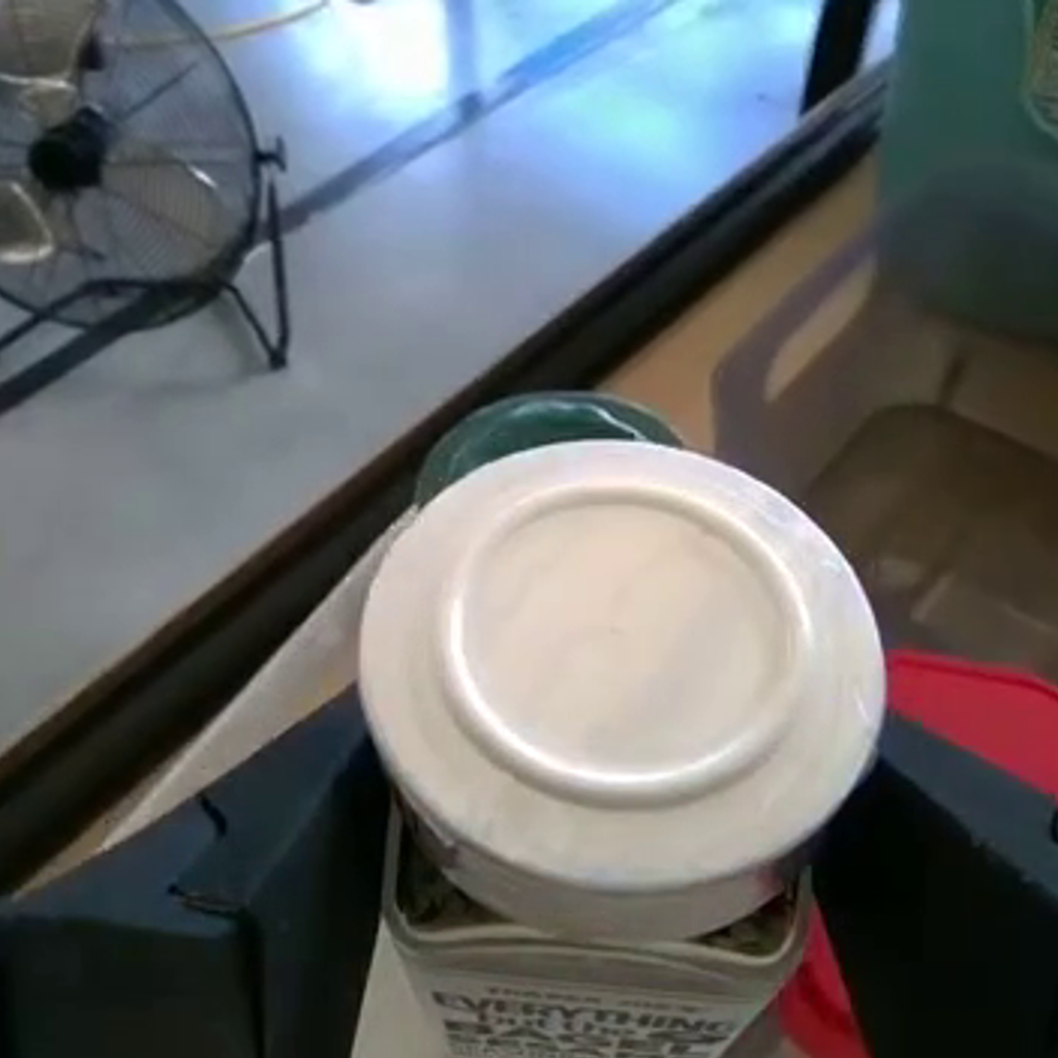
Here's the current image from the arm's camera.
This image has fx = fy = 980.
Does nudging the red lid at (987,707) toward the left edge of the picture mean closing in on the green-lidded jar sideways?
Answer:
yes
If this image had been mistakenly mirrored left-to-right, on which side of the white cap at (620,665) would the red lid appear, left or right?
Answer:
left
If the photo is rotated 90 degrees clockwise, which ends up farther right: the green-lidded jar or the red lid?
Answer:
the green-lidded jar
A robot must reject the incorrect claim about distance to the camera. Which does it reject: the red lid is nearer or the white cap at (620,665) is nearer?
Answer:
the red lid is nearer
